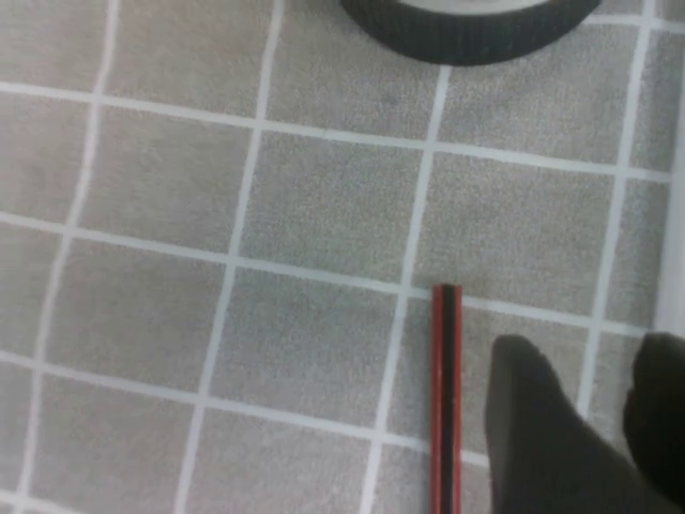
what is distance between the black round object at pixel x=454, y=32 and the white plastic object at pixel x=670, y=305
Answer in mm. roughly 85 mm
